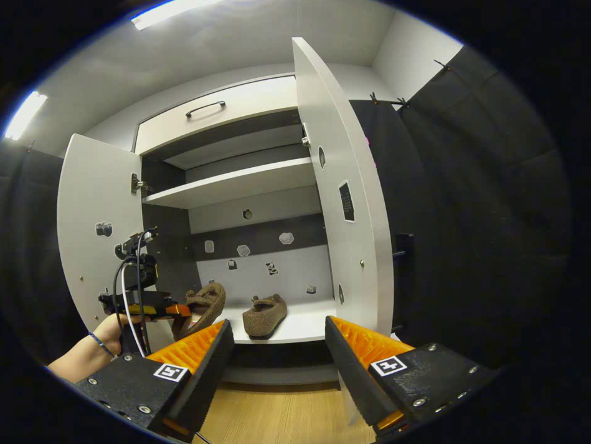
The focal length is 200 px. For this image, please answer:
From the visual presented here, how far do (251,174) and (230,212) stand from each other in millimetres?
304

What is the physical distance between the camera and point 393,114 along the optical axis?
1.030 metres

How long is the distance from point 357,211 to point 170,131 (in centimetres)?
63.0

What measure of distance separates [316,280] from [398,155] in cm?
89.7

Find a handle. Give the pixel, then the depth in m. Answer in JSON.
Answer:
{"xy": [207, 108], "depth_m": 0.493}

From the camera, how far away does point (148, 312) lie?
284 millimetres

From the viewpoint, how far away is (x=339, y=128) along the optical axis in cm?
18.3

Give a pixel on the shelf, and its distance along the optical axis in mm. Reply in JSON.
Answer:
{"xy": [306, 325], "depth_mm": 497}

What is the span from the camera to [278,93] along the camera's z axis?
1.615 feet

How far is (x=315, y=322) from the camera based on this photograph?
507mm

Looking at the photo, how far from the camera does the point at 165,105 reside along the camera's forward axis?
3.139 ft

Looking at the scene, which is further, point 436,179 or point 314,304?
point 436,179

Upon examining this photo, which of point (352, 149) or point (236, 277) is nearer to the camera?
point (352, 149)

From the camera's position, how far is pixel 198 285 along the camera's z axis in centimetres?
71.7

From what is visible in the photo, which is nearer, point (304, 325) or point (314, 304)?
point (304, 325)

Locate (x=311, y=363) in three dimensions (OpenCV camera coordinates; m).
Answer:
(0.067, 0.510, 0.488)

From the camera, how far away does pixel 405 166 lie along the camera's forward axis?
0.984m

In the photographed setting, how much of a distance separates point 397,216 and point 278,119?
2.580 ft

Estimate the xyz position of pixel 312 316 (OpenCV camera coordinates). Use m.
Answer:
(0.061, 0.327, 0.552)
